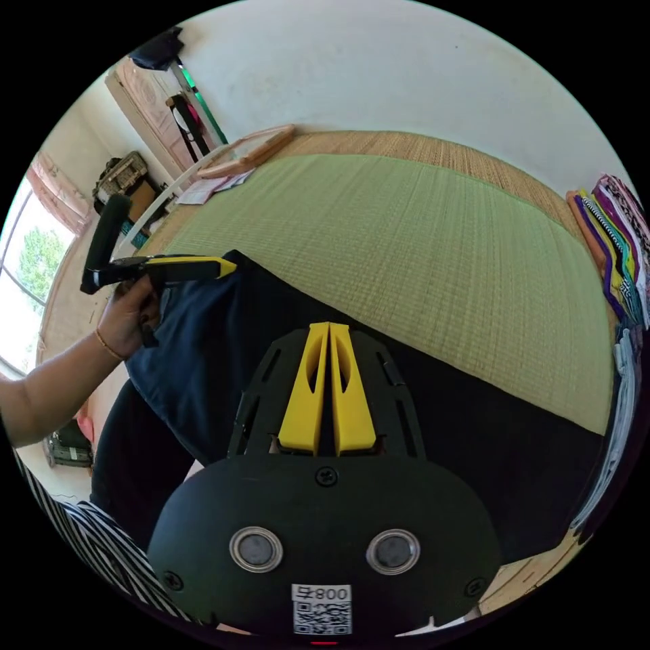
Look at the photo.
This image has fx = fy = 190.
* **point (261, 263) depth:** 0.370m
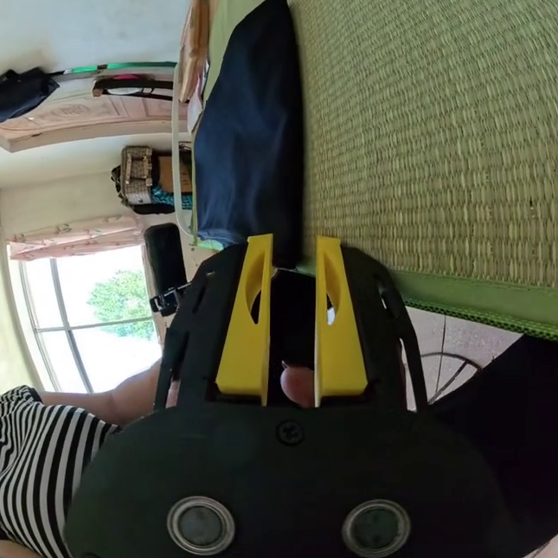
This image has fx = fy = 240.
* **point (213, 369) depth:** 0.068m
